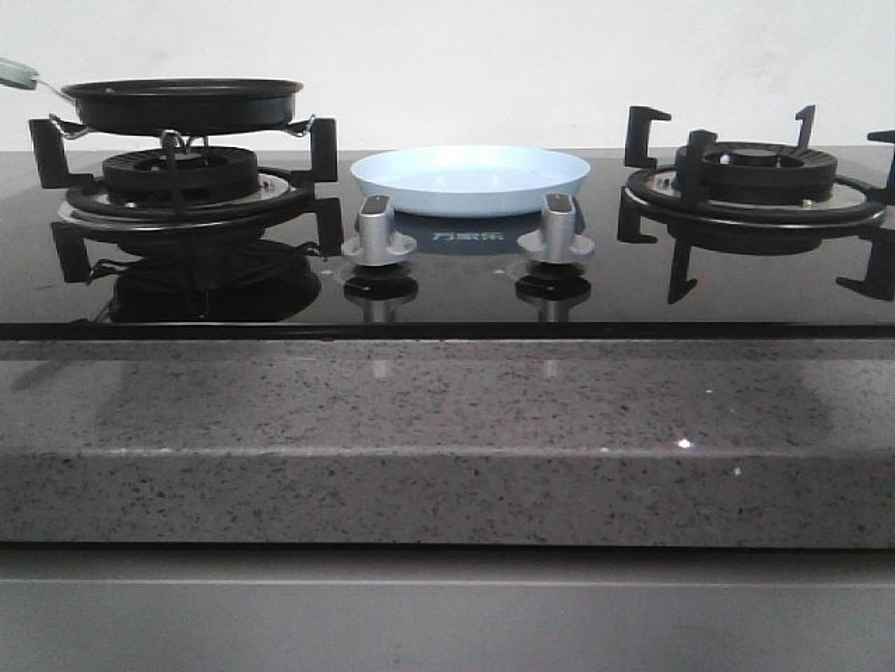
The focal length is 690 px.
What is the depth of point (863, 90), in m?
0.756
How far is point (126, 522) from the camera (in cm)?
24.7
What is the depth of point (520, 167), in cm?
60.2
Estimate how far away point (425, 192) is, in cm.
45.7
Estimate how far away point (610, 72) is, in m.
0.754
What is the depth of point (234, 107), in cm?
45.6
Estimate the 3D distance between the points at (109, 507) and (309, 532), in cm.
7.1
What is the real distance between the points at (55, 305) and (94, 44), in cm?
32.4
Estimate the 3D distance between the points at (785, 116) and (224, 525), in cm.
75.7
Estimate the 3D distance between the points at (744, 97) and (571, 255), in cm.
53.9
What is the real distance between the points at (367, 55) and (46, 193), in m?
0.418
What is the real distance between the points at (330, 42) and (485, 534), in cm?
65.2
